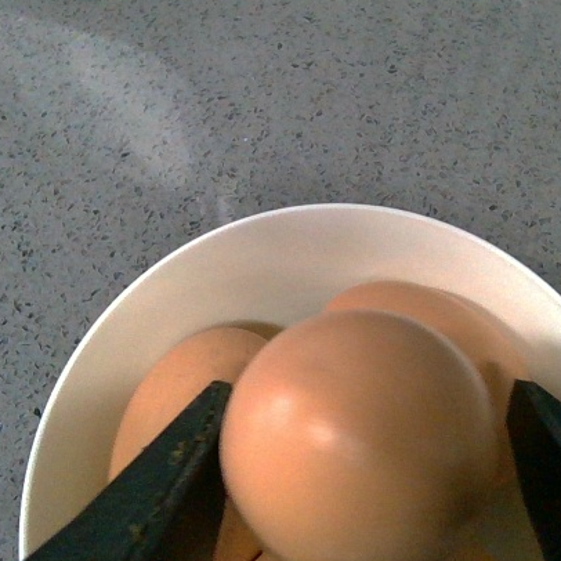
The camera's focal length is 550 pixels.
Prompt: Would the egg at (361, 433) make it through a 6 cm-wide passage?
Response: Yes

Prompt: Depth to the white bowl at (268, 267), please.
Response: About 13.5 cm

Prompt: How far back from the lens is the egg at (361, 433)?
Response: About 7.2 cm

